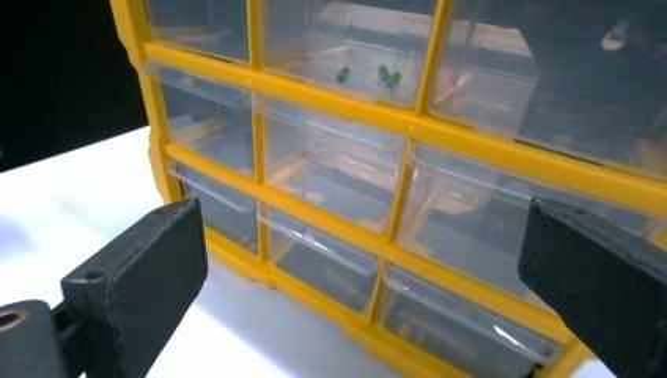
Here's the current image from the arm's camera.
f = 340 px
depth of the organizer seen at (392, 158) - 21 cm.
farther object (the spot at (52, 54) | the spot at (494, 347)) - The spot at (52, 54).
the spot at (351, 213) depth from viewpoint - 25 cm.
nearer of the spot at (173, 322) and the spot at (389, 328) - The spot at (173, 322).
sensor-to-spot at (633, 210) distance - 15 cm.
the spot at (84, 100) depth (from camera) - 105 cm.
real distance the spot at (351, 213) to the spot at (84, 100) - 115 cm.
